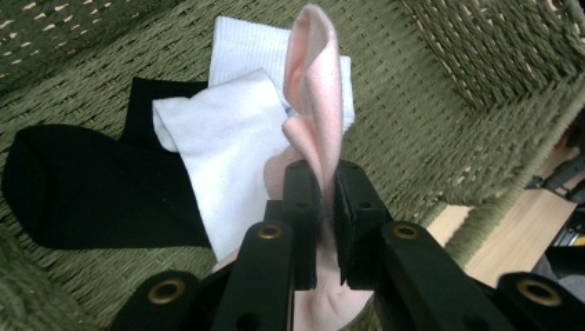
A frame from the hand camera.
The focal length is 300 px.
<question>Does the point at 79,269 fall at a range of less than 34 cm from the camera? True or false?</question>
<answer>True</answer>
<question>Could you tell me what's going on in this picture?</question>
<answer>A black gripper is holding a pink sock above a white sock and a black sock in a green woven basket.</answer>
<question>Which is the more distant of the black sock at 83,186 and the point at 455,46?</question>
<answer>The point at 455,46</answer>
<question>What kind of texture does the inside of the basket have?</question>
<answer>It has a woven, rope-like texture.</answer>
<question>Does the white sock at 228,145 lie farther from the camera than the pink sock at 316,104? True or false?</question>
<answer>True</answer>
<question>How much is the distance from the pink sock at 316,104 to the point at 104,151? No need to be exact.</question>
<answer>16 cm</answer>
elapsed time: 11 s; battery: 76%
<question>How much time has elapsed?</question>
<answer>11 seconds have elapsed.</answer>
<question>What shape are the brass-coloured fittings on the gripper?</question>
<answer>They are round, like small rings.</answer>
